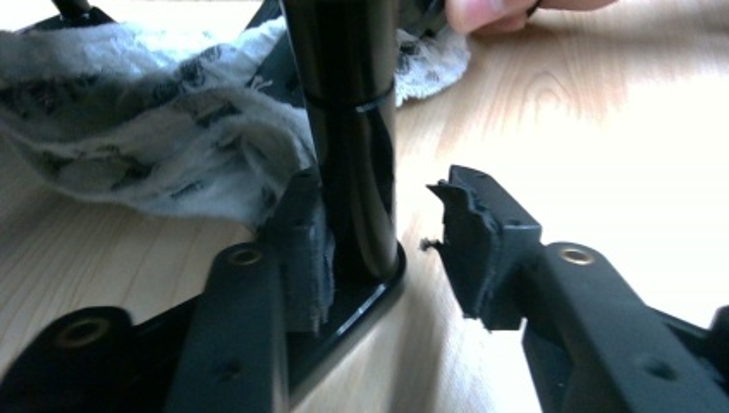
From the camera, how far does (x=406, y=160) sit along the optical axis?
155mm

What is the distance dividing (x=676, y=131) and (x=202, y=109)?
189 mm

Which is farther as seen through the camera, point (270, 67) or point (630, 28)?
point (630, 28)

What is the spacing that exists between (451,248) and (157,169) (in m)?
0.100

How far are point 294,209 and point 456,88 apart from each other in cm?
13.1

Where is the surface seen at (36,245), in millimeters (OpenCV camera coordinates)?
(-124, 15, 141)

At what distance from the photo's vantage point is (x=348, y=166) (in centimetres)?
7.2

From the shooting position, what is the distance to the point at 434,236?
13.3 cm

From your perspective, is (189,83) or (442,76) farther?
(442,76)

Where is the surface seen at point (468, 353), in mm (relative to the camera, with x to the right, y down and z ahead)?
(31, 43, 110)

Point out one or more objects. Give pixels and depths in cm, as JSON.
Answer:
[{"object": "cloth", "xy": [155, 147], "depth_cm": 12.4}, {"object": "glossy post", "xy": [348, 129], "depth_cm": 6.5}]

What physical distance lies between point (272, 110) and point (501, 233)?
0.070m

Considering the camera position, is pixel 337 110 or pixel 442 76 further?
pixel 442 76

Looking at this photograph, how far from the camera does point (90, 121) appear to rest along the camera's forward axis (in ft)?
0.423

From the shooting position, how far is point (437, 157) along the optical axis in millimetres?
155

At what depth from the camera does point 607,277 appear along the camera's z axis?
6.6 cm

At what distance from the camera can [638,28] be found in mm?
204

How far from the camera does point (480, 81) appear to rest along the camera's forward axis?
0.600ft
